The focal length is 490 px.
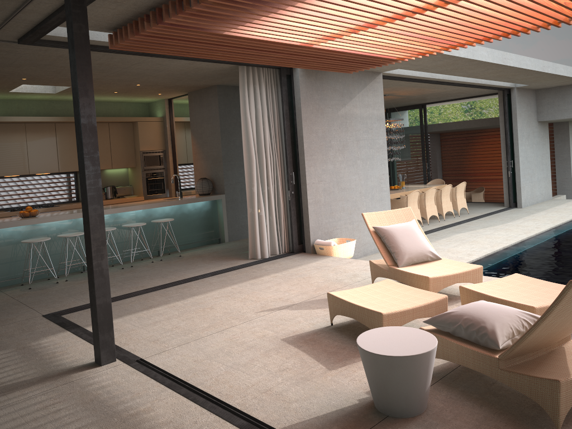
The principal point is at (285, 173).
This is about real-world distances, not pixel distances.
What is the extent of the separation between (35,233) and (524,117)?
12.4 meters

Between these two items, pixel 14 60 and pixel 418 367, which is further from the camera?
pixel 14 60

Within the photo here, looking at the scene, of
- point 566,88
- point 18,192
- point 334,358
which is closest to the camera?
point 334,358

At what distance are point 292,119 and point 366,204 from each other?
6.91 ft

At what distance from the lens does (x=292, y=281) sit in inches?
239

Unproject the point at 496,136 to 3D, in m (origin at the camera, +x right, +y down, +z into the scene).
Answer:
(7.78, -1.35, 18.22)

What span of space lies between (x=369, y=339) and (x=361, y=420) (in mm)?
445

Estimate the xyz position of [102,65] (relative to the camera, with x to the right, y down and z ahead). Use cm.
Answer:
(-253, -148, 679)

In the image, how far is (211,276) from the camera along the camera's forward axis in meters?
6.64

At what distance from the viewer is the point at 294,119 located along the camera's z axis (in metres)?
7.79

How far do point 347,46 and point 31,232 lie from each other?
16.9ft

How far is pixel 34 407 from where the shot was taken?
3221 millimetres

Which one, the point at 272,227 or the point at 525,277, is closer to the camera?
the point at 525,277

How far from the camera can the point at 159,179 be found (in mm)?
10609

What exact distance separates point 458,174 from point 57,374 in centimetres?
1793

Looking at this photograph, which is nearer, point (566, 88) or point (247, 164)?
point (247, 164)

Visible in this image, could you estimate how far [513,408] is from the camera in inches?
112

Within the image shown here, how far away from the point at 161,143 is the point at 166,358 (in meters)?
7.26

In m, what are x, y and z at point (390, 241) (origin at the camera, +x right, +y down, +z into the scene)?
(1.14, 0.75, 5.41)

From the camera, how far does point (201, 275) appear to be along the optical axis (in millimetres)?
6660

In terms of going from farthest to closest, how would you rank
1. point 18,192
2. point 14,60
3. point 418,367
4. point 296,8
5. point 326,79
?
point 18,192 → point 326,79 → point 14,60 → point 296,8 → point 418,367

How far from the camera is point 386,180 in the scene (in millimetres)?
9138

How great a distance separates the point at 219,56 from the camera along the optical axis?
5885 millimetres
